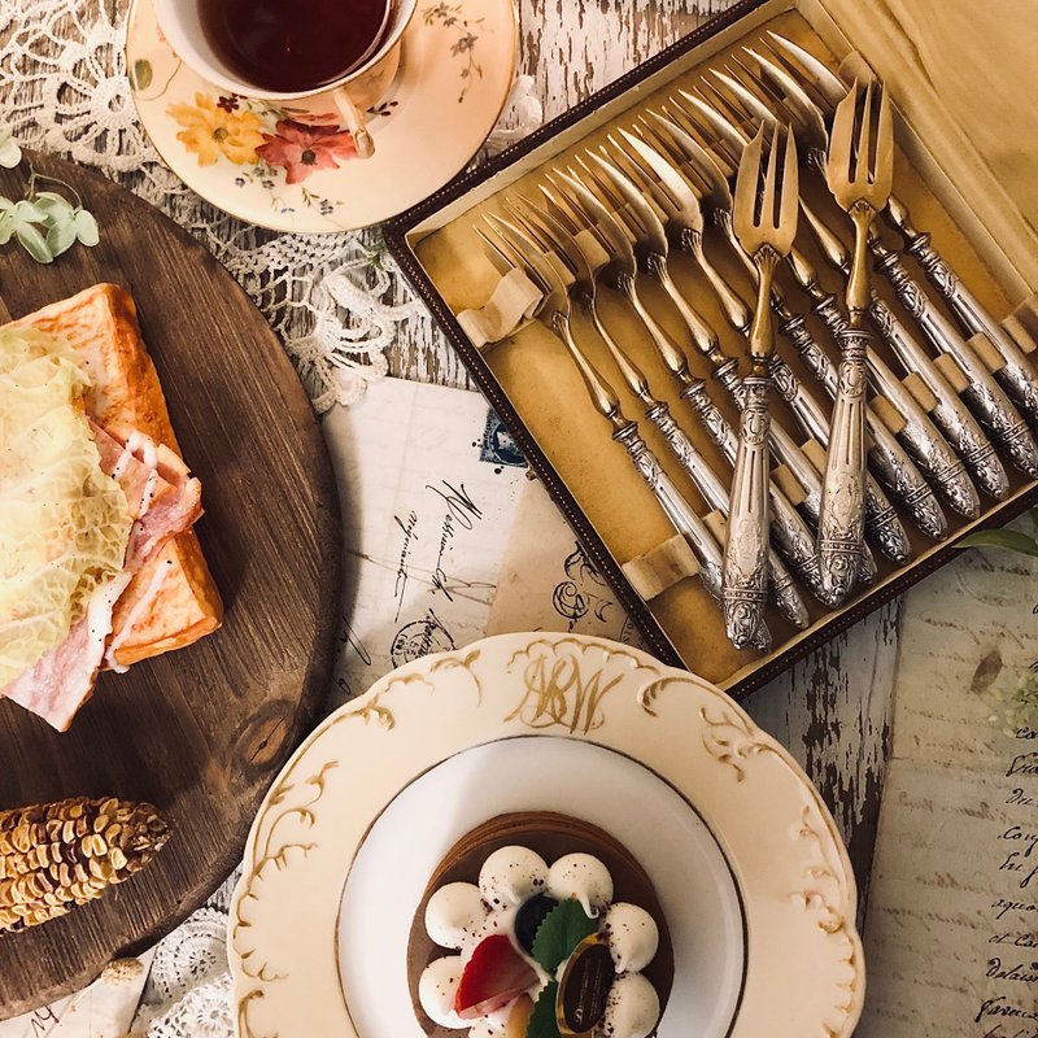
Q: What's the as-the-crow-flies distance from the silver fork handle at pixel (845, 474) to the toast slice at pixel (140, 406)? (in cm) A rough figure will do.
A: Close to 25 cm.
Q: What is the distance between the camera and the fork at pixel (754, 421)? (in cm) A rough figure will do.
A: Roughly 51 cm.
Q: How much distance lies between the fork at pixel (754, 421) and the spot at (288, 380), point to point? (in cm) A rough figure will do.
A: Close to 17 cm.
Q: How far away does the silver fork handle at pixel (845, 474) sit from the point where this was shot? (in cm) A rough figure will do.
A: The depth is 50 cm.
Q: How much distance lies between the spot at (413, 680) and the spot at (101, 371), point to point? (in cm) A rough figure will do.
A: ~16 cm
